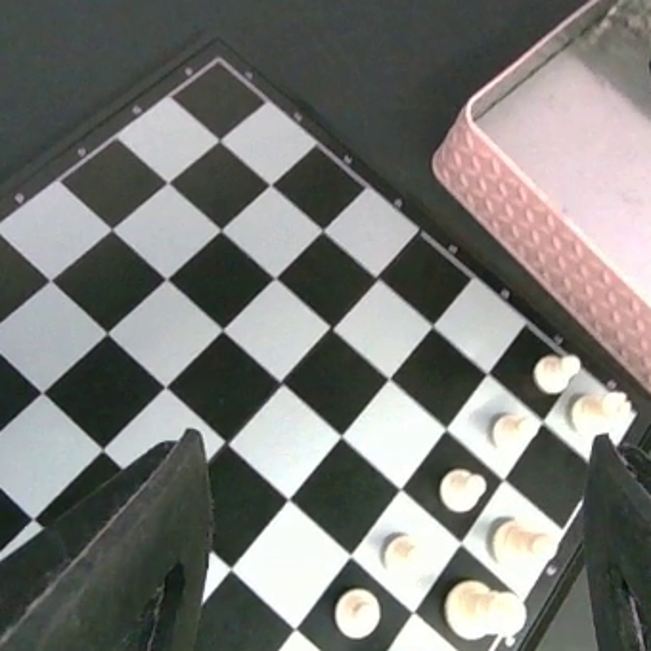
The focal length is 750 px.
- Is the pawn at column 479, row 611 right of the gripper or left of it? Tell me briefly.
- Going by the photo, right.
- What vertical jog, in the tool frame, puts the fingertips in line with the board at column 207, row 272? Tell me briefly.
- Shift 8.3 cm down.
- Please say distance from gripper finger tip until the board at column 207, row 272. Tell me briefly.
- About 23.3 cm.
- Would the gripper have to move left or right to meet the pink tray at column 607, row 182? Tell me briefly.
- Going by the photo, right.
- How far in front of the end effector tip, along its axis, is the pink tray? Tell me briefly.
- 30.5 cm forward.
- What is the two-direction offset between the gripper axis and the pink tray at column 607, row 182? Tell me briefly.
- It's 11.0 cm right and 8.3 cm down.
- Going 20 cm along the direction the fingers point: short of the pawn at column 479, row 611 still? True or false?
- false
